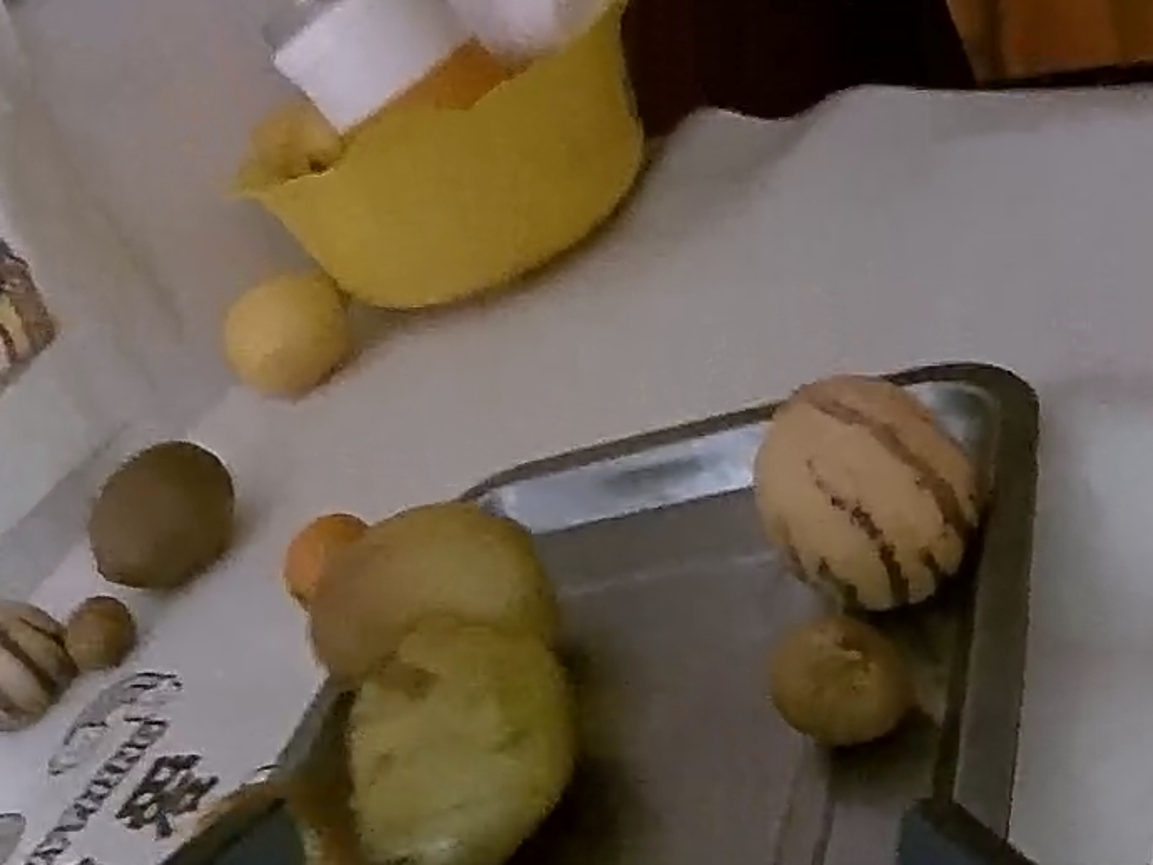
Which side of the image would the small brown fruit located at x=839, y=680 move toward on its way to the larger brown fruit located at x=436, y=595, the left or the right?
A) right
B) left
B
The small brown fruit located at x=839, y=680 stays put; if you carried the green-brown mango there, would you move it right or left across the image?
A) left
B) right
B
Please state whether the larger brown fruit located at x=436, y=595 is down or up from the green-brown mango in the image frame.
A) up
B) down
A
